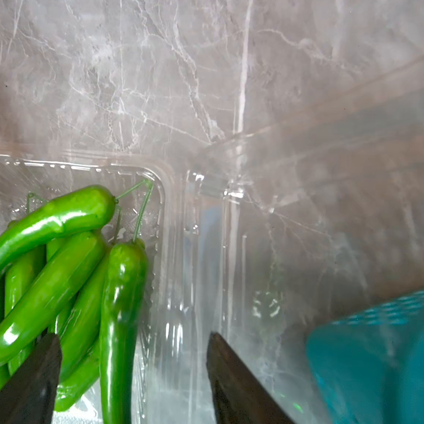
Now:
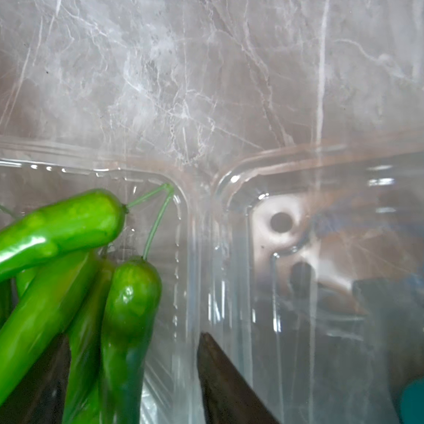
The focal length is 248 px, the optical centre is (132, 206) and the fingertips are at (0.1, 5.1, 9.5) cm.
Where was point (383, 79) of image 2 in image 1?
[303, 61]
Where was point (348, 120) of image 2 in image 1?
[269, 102]
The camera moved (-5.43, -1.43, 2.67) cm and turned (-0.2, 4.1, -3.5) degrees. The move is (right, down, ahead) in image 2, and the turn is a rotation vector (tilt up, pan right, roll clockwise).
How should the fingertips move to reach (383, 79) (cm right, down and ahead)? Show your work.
In image 1: (303, 61)
Lens distortion: small
With the camera's turn undone = (303, 61) rotated by (0.2, -4.1, 3.5) degrees = (286, 76)
Parallax in x = 286 - 383 = -97 px
Pixels from centre = 286 - 132 = 154 px
Depth = (focal length * move right - pixels from centre * move ahead) / parallax = (248 * (-5.43) - 154 * 2.67) / (-97) = (-1346.64 - 411.18) / (-97) = -1757.82 / (-97) = 18.1 cm
Right of the camera ~ 18.4 cm
Down from the camera ~ -8.7 cm
From the fingertips = (right, down, depth) - fingertips = (18.4, -8.7, 18.1) - (0.1, 5.1, 9.5) = (18.3, -13.8, 8.6) cm
Between the fingers? no
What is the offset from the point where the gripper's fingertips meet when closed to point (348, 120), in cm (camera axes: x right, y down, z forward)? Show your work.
In image 1: (269, 102)
Lens distortion: small
With the camera's turn undone = (269, 102) rotated by (0.2, -4.1, 3.5) degrees = (253, 113)
Parallax in x = 253 - 348 = -95 px
Pixels from centre = 253 - 132 = 121 px
Depth = (focal length * move right - pixels from centre * move ahead) / parallax = (248 * (-5.43) - 121 * 2.67) / (-95) = (-1346.64 - 323.07) / (-95) = -1669.71 / (-95) = 17.6 cm
Right of the camera ~ 15.4 cm
Down from the camera ~ -5.7 cm
From the fingertips = (right, down, depth) - fingertips = (15.4, -5.7, 17.6) - (0.1, 5.1, 9.5) = (15.3, -10.8, 8.1) cm
Between the fingers? no
